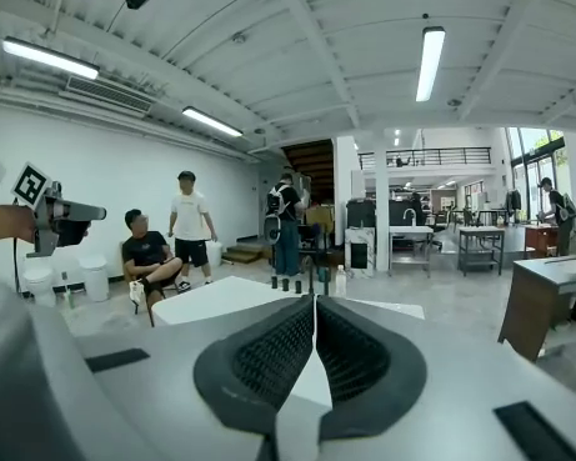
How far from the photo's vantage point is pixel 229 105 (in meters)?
2.554

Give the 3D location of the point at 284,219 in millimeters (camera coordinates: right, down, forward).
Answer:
(-64, -182, 3106)

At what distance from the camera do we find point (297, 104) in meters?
2.705

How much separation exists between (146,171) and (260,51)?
9.269 feet

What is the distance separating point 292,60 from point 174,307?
264.1 centimetres

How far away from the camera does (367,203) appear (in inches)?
134.59

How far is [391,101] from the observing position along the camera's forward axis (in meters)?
2.327

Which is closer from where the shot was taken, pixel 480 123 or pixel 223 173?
pixel 480 123

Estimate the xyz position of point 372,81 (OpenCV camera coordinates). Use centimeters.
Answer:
(111.6, -201.6, 192.0)

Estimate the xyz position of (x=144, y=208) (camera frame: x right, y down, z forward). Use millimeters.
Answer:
(-2607, -332, 3046)

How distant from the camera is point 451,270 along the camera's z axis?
260.2 centimetres

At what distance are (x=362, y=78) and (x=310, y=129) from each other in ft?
5.551

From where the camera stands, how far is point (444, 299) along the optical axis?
1.869 meters

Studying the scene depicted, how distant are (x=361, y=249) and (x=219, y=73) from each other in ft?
10.780

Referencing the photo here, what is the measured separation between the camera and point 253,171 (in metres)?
5.513

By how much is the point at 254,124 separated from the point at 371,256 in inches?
123.18

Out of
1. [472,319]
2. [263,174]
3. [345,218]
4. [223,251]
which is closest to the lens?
[472,319]

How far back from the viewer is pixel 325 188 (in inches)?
193.13

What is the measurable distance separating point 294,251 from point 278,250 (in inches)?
10.99

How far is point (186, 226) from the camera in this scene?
96.71 inches

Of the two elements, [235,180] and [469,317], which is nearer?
[469,317]

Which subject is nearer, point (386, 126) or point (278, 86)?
point (278, 86)

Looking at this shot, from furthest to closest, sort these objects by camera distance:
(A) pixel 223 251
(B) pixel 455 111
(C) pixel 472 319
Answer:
(A) pixel 223 251 > (B) pixel 455 111 > (C) pixel 472 319
